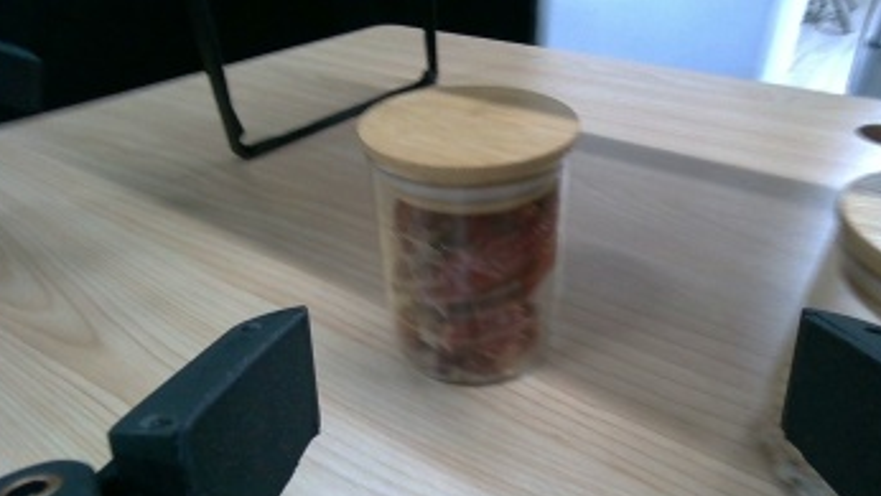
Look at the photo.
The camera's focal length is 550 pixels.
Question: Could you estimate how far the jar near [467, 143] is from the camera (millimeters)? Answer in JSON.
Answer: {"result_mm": 157}

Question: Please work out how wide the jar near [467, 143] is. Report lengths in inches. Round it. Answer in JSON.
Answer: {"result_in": 2}

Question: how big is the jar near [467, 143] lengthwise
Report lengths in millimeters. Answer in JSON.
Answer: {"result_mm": 101}

